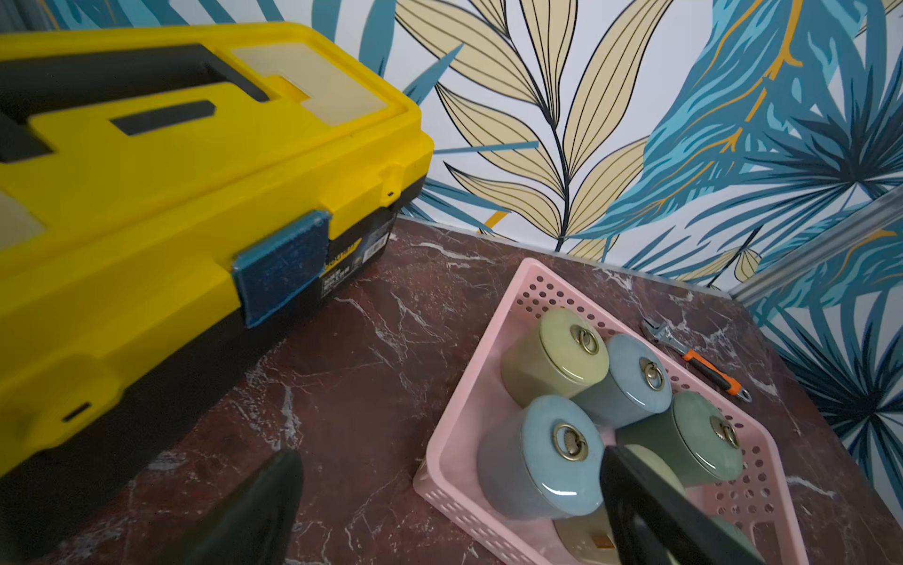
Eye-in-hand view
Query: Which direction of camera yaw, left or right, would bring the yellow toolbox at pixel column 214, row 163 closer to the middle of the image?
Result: Left.
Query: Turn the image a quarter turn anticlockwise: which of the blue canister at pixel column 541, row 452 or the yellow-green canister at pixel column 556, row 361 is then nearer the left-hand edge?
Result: The yellow-green canister.
